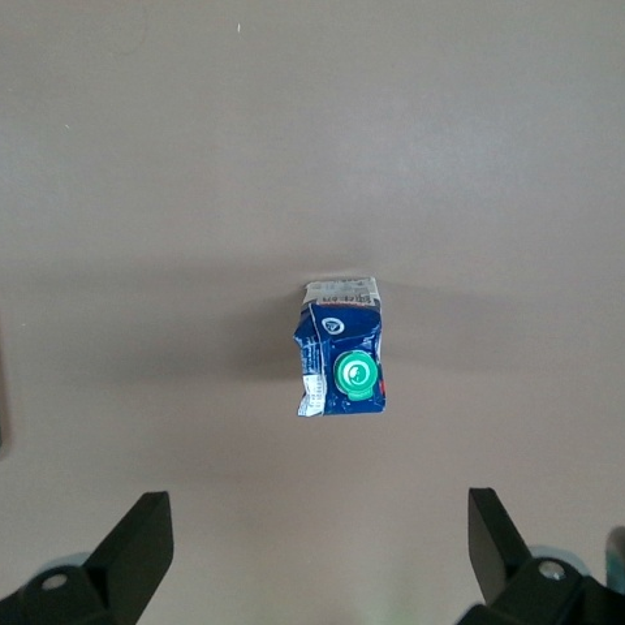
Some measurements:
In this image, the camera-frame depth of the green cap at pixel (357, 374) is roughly three hundred sixty-seven millimetres.
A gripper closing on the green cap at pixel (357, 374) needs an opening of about thirty-one millimetres.
